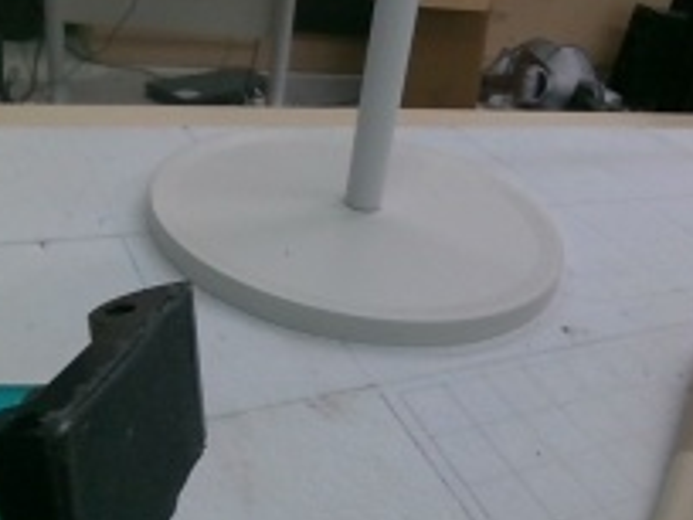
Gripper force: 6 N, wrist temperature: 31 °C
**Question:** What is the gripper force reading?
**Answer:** The gripper force is 6 N.

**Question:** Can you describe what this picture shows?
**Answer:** A round, pale grey base with a pole stands on a white surface marked with thin lines, with a dark gripper finger at the lower left and some clutter in the background.

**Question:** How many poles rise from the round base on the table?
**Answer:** There is one pole rising from the round base.

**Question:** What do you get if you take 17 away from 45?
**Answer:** 28

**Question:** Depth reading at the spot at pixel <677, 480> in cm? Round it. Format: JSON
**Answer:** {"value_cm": 24}

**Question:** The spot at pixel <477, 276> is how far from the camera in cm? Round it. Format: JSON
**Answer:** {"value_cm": 34}

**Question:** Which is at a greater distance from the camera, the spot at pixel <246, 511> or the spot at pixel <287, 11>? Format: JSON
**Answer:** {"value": "spot at pixel <287, 11>"}

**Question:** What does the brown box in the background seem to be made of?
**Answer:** Probably cardboard.

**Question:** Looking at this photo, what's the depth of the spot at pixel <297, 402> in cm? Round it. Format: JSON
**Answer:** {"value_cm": 26}

